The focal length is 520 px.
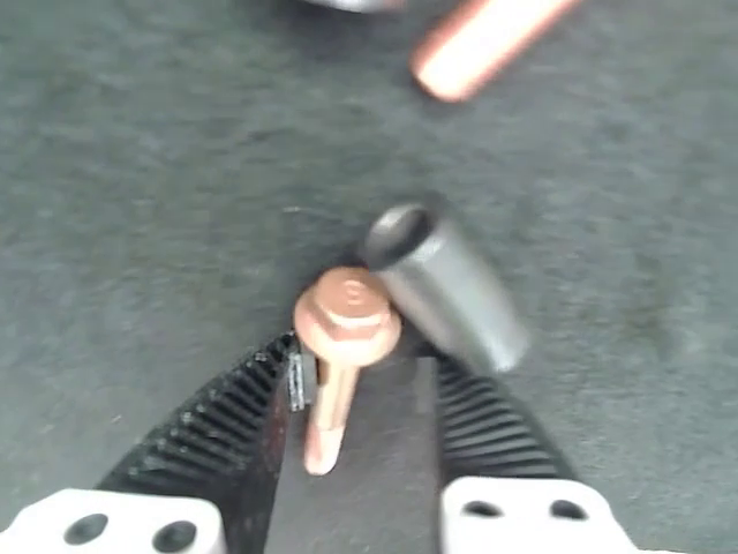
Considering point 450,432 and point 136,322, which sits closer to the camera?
point 450,432

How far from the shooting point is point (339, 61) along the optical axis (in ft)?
0.310

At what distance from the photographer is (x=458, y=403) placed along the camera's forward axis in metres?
0.097

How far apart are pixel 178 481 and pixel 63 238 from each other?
0.070 meters

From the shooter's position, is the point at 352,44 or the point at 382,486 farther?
the point at 382,486

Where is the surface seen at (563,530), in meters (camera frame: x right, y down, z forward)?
(0.027, 0.035, 0.070)

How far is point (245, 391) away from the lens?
9.9 cm

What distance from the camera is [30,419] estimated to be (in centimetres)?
16.0

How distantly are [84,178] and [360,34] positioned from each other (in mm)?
66

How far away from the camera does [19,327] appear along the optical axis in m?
0.139

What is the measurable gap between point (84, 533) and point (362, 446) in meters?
0.088

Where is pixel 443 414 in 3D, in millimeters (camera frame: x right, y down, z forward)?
(16, 27, 96)

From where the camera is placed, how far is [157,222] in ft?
0.384

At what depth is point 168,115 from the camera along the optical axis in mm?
103

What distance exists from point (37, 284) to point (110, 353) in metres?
0.025

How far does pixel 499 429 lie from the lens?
90mm
